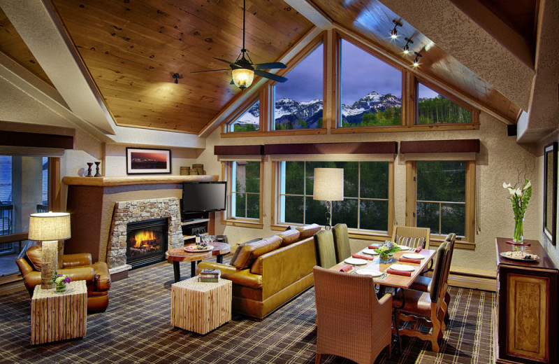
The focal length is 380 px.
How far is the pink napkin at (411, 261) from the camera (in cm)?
418.4
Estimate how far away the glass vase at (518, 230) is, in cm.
431.2
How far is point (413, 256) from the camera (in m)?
4.393
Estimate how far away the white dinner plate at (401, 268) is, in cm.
388.6
